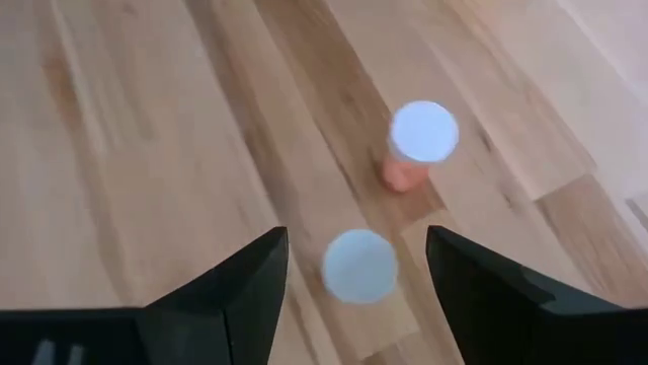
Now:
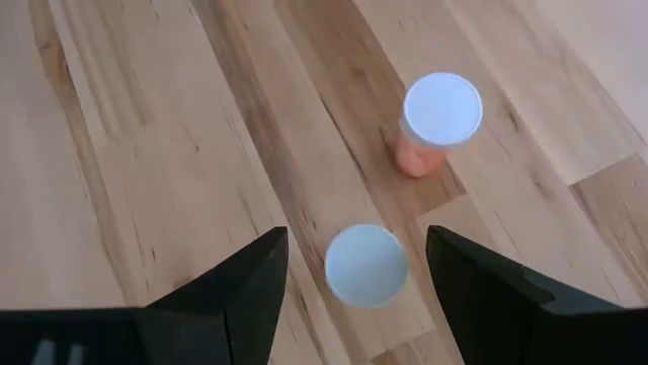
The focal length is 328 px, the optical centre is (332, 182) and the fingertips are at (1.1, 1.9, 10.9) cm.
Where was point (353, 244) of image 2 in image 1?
[349, 248]
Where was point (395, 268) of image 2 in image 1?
[386, 270]
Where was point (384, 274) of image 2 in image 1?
[376, 273]
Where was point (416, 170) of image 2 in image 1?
[401, 186]
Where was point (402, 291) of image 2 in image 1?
[390, 293]
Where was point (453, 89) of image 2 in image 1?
[433, 116]
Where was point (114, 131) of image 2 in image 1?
[116, 144]
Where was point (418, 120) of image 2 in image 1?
[403, 141]
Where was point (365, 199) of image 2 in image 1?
[354, 211]
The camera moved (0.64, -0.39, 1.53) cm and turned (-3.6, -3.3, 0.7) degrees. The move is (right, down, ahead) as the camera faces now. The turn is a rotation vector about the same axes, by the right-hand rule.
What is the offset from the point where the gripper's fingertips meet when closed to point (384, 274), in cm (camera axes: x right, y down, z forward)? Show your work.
In image 1: (376, 273)
Lens distortion: small
With the camera's turn undone = (376, 273) rotated by (3.6, 3.3, -0.7) degrees = (396, 251)
Disparity in y = 251 - 274 = -23 px
Pixels from centre = 251 - 182 = 69 px
Depth = (focal length * move down - pixels from centre * move ahead) / disparity = (328 * (-0.39) - 69 * 1.53) / (-23) = (-127.92 - 105.57) / (-23) = -233.49 / (-23) = 10.2 cm
Right of the camera = (x - centre x) * depth / focal length = (384 - 332) * 10.2 / 328 = 1.6 cm
Down from the camera = (y - centre y) * depth / focal length = (274 - 182) * 10.2 / 328 = 2.9 cm
Offset = (right, down, depth) - fingertips = (1.6, 2.9, 10.2) - (1.1, 1.9, 10.9) = (0.5, 1.0, -0.7) cm
Would closing now pinch that exact spot? yes
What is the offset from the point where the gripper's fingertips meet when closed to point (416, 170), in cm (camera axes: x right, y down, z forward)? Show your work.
In image 1: (401, 186)
Lens distortion: small
With the camera's turn undone = (401, 186) rotated by (3.6, 3.3, -0.7) degrees = (421, 164)
Disparity in y = 164 - 170 = -6 px, too small to triangulate
Estimated depth ≈ 15.8 cm
Right of the camera = (x - centre x) * depth / focal length = (416 - 332) * 15.8 / 328 = 4.0 cm
Down from the camera = (y - centre y) * depth / focal length = (170 - 182) * 15.8 / 328 = -0.6 cm
Offset = (right, down, depth) - fingertips = (4.0, -0.6, 15.8) - (1.1, 1.9, 10.9) = (2.9, -2.5, 4.9) cm
Would closing now pinch that exact spot? no
